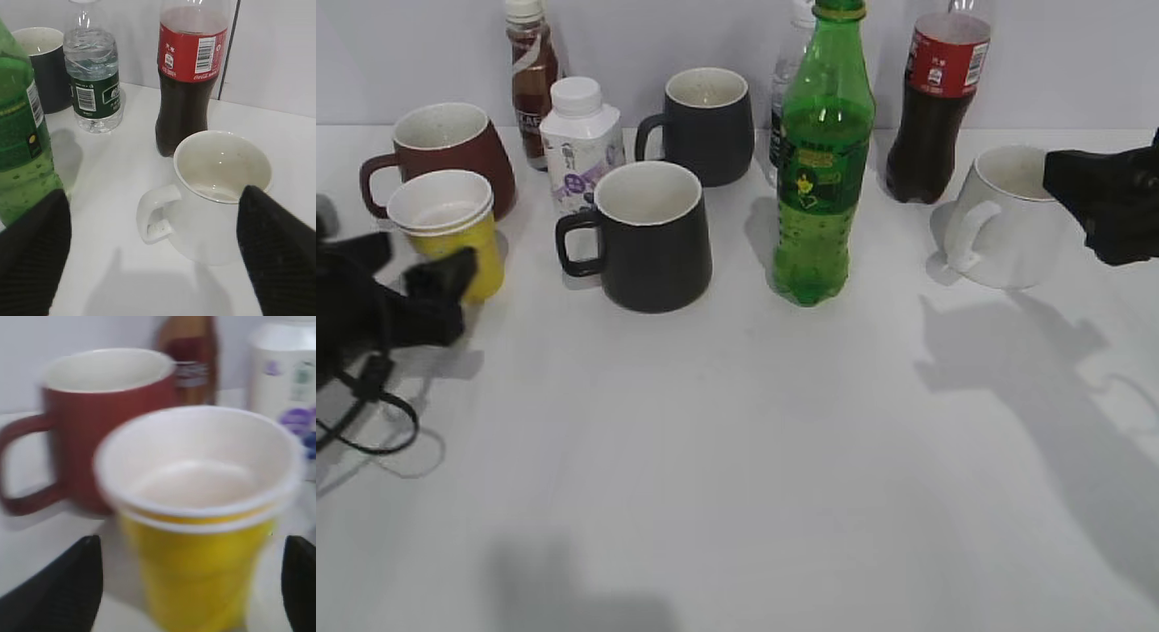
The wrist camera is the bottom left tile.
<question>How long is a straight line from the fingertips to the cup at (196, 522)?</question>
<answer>2.5 cm</answer>
